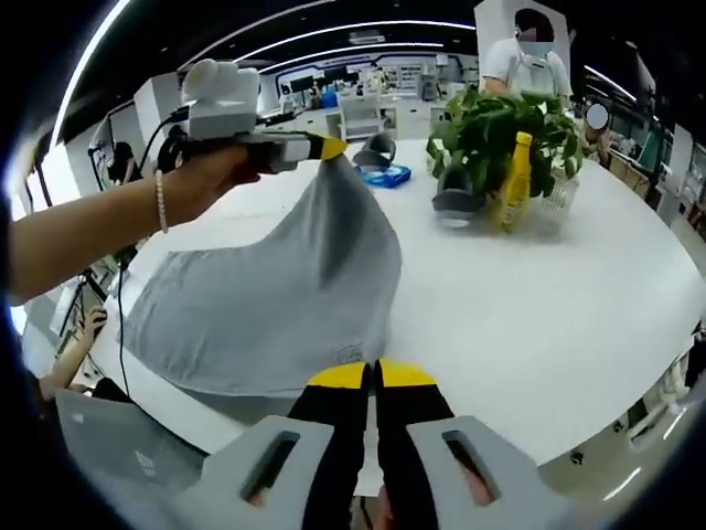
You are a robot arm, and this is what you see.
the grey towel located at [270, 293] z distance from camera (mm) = 362
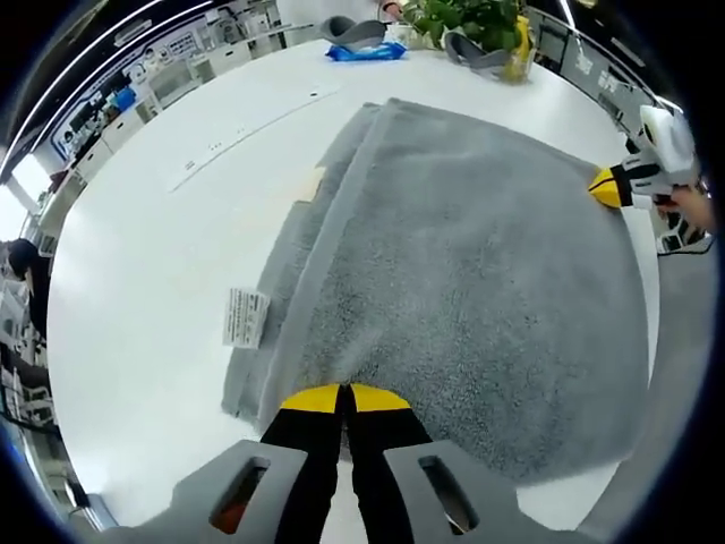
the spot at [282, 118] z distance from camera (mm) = 253
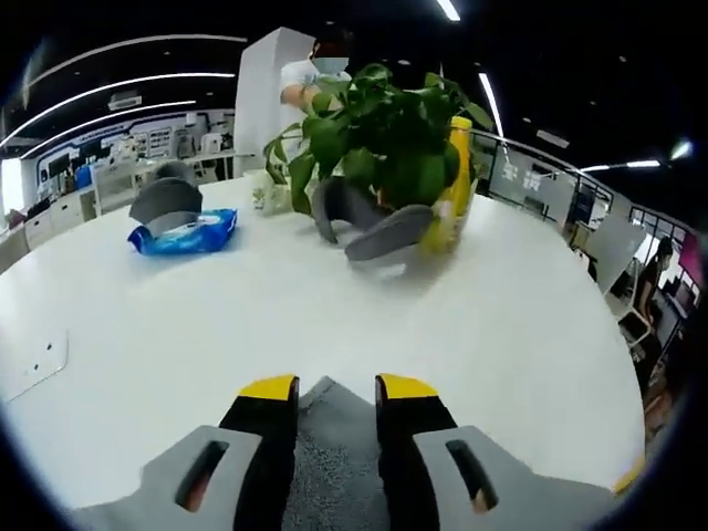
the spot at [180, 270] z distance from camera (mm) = 228
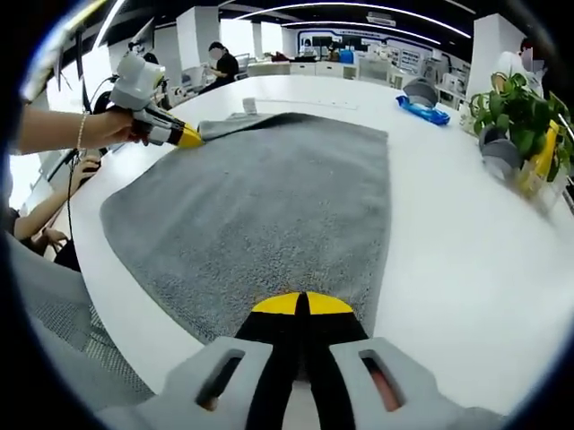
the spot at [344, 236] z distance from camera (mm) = 151
